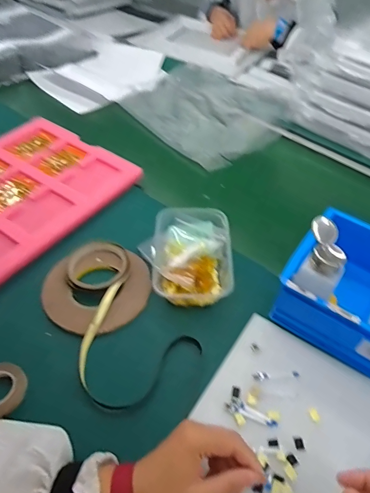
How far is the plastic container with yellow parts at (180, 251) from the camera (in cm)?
57.8
